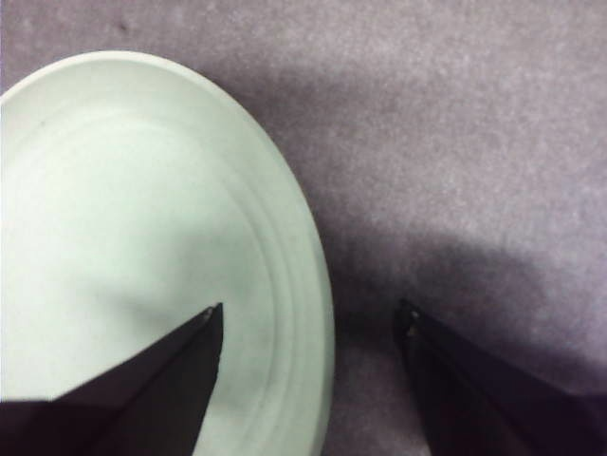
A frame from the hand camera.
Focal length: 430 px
By my estimate, the plate at (155,208) is 167 millimeters from the camera.
Before approaching the plate at (155,208), the arm must first move 60 millimeters to the left and 21 millimeters up.
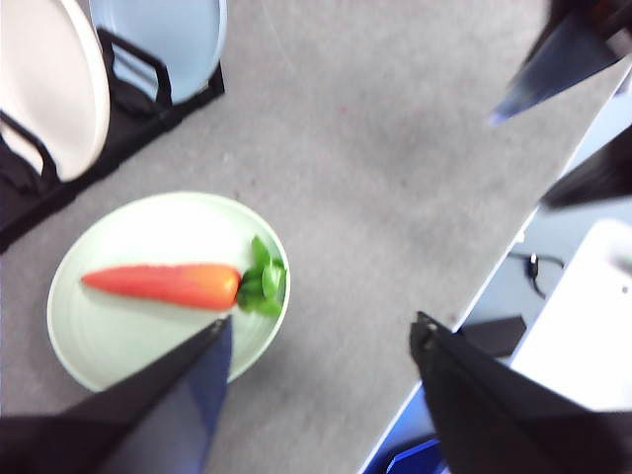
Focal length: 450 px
By my estimate, the carrot at (198,285) is 393 millimeters from the camera.
Before approaching the plate at (104,335), the arm must first move 188 millimeters to the left and 142 millimeters down.
